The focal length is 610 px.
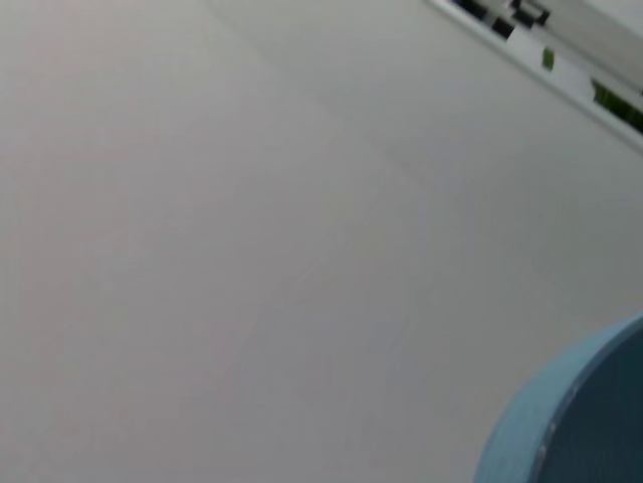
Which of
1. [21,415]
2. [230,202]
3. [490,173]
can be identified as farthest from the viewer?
[490,173]

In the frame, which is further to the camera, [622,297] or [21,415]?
[622,297]

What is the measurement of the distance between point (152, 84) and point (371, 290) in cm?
35.8

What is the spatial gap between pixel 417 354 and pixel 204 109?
37.7 centimetres

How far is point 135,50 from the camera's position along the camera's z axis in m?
0.756

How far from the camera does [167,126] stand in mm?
684

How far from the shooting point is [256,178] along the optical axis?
0.673 meters

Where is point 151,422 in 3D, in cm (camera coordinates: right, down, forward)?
(-12.4, 13.5, 46.8)

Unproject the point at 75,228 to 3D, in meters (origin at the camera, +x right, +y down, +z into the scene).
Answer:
(-0.217, -0.014, 0.561)

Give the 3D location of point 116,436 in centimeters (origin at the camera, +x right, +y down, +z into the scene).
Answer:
(-14.6, 14.1, 45.4)

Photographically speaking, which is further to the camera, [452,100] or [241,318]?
[452,100]

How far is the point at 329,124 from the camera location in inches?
31.23

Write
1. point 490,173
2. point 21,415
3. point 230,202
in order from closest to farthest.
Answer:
point 21,415, point 230,202, point 490,173

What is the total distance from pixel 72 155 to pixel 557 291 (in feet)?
1.768

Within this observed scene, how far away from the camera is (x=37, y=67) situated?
68.5 cm

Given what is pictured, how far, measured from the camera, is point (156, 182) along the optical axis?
2.063 feet

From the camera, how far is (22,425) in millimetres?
441

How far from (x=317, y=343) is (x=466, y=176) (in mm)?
377

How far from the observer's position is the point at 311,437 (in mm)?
497

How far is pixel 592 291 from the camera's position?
71.9 cm

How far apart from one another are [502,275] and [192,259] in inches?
13.53

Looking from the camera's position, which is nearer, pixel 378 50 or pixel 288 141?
pixel 288 141

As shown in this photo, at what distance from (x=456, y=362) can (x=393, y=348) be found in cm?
6.3
